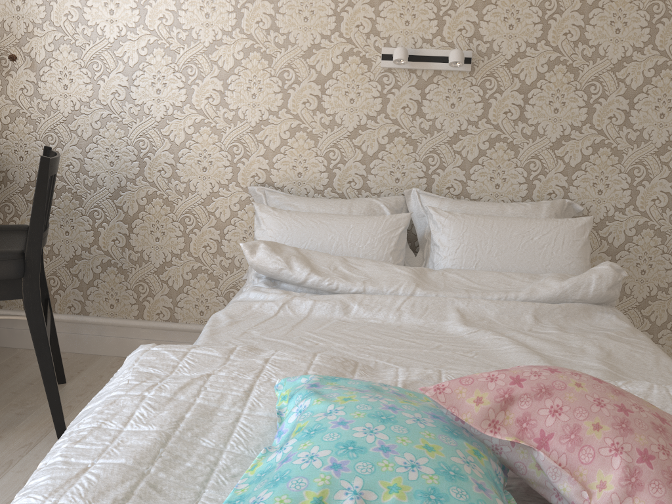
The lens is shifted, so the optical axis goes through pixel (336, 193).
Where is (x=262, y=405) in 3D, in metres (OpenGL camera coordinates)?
(-0.12, -0.35, -0.95)

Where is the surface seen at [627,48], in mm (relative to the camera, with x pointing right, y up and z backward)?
(1037, 515, -2058)

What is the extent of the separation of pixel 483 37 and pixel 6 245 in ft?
5.68

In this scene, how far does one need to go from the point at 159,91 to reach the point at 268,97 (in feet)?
1.38

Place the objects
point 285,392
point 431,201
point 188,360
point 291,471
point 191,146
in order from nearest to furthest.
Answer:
point 291,471, point 285,392, point 188,360, point 431,201, point 191,146

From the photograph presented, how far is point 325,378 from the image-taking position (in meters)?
0.87

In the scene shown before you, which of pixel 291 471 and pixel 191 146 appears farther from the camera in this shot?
pixel 191 146

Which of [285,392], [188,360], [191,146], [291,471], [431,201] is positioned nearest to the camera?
[291,471]

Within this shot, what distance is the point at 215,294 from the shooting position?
7.54ft

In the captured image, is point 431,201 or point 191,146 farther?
point 191,146

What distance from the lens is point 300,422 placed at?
75 cm

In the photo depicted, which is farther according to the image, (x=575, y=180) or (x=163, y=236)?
(x=163, y=236)

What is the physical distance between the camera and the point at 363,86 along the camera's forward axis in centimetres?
215

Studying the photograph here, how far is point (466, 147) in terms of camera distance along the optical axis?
2.15m

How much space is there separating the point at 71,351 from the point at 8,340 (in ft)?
0.89

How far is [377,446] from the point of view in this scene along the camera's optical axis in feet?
2.19

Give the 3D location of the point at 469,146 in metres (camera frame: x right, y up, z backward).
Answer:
(0.49, 0.18, -2.15)

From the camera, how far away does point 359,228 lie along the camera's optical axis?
6.25 ft

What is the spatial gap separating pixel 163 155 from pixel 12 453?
1101 millimetres

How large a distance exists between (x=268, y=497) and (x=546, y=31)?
190 centimetres

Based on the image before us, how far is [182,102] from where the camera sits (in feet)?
7.26

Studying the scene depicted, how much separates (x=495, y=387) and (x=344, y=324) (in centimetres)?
76

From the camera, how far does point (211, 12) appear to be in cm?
216
